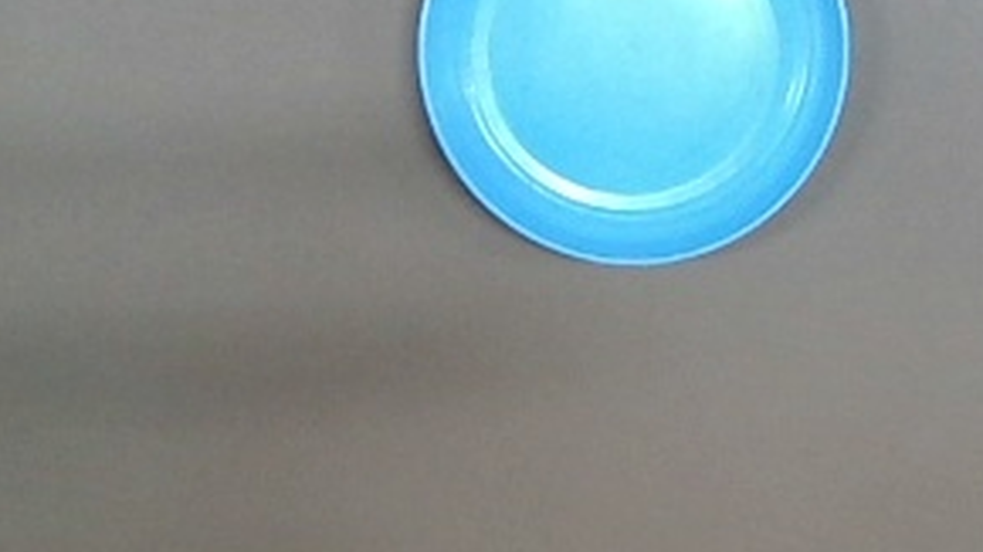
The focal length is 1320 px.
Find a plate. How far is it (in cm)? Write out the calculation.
Location: (635, 22)
Endpoints: (422, 49), (849, 49)
Apparent span = 849 − 422 = 427 px
True span ≈ 19.5 cm
Distance from the camera = focal length × true span / apparent span = 1320 × 19.5 / 427 = 60.3 cm
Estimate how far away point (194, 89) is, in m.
0.618
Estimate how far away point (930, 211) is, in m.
0.641
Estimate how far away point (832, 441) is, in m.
0.662
